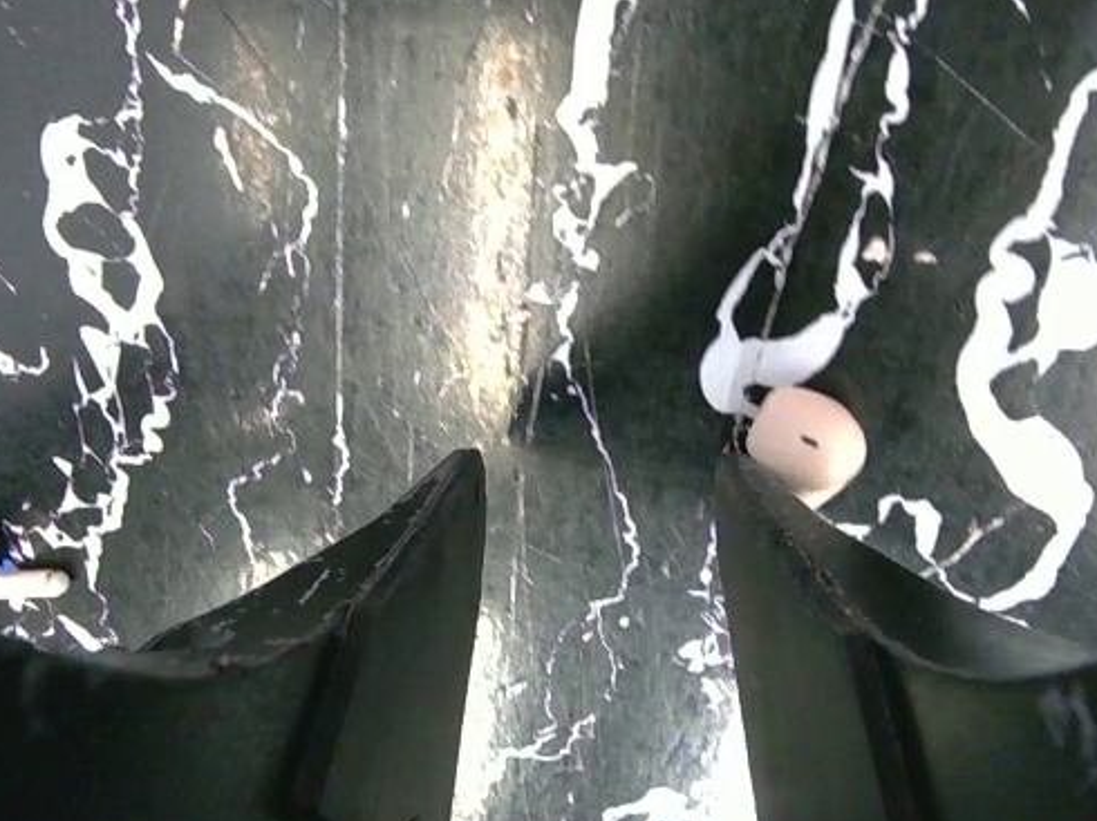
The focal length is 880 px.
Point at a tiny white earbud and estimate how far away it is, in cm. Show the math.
Pixel: (807, 437)
Edge pixels: (764, 403), (852, 479)
Span in pixels = sqrt((852 - 764)^2 + (479 - 403)^2) = 116 px
Real span: about 1.9 cm
Depth = focal length * real span / span in pixels = 880 * 1.9 / 116 = 14.4 cm
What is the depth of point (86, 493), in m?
0.193
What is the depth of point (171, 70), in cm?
15.2
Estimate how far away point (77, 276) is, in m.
0.173
